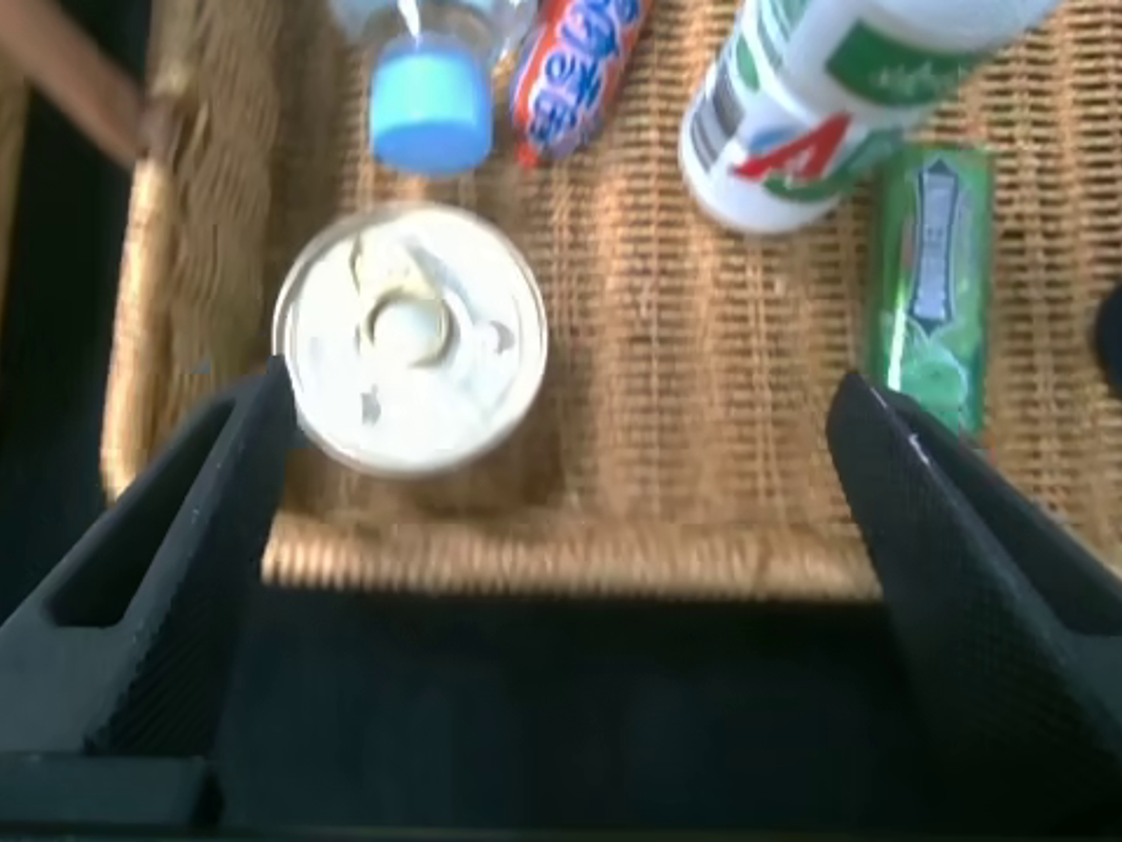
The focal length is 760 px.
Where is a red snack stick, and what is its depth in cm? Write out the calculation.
Position in the image: (578, 64)
Opposite edges: (519, 58), (615, 94)
Size in the image = √((615 - 519)² + (94 - 58)²) = 103 px
True size ≈ 2.9 cm
Depth = focal length · true size / size in the image = 760 · 2.9 / 103 = 21.4 cm
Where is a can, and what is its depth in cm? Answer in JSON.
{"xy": [412, 342], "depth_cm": 17.7}
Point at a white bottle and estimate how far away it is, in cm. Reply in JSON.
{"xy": [826, 99], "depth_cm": 15.9}
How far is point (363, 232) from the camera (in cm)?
18.1
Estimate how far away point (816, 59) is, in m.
0.152
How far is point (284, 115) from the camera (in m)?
0.232
